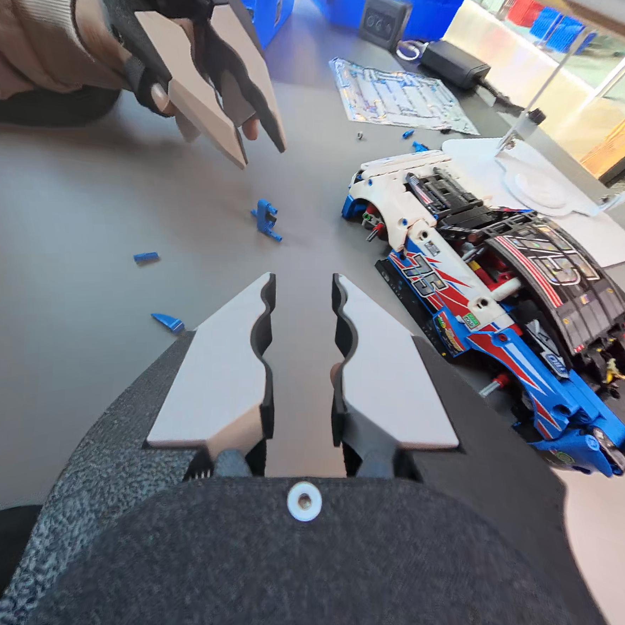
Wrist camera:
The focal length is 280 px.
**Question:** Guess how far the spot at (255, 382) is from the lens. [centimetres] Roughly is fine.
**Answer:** 8 cm

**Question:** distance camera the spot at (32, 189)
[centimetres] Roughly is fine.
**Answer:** 22 cm

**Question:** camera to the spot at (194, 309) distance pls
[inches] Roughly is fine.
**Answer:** 8 in

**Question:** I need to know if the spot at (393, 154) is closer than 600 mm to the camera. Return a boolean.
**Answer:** true

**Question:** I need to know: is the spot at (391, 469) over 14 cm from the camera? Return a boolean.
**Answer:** false

